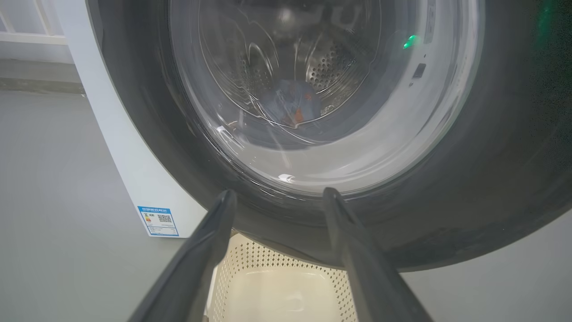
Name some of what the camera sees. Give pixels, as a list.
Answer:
- door glass [290, 105]

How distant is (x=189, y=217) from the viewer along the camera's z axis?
0.476 meters

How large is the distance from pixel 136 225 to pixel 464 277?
34.45 inches

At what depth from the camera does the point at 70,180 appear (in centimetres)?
63.4

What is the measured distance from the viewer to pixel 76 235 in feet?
1.673

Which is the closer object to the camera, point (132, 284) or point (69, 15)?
point (69, 15)

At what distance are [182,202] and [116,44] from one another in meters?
0.307

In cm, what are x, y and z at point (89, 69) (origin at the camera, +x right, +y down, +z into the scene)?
(-26.6, -11.7, 28.5)

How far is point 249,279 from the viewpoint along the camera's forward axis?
498mm

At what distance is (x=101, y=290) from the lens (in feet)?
1.413

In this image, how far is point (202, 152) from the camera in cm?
33.8

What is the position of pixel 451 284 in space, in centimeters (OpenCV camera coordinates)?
(42.8, 33.2, 54.6)

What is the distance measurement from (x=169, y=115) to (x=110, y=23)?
12.4 cm

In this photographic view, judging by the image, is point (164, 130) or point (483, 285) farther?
point (483, 285)

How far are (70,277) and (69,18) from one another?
1.650ft

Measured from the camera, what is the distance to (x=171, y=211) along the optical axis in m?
0.462

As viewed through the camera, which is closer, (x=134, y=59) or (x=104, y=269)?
(x=134, y=59)

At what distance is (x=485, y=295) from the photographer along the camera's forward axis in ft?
1.745
